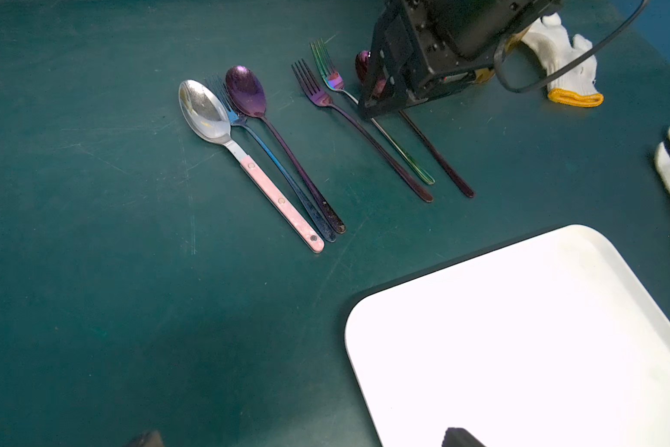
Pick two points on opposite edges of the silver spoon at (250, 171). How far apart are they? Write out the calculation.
Actual size ≈ 20.0 cm
Edge pixels: (181, 83), (312, 250)
Apparent size = √((312 − 181)² + (250 − 83)²) = 212 px
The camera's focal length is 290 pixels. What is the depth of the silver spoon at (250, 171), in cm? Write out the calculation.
Distance = focal length × actual size / apparent size = 290 × 20.0 / 212 = 27.4 cm
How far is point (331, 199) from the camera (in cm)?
29.0
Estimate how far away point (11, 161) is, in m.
0.26
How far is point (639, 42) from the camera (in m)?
0.47
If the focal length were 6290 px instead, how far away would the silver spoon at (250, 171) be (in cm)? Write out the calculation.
Distance = focal length × actual size / apparent size = 6290 × 20.0 / 212 = 593.4 cm
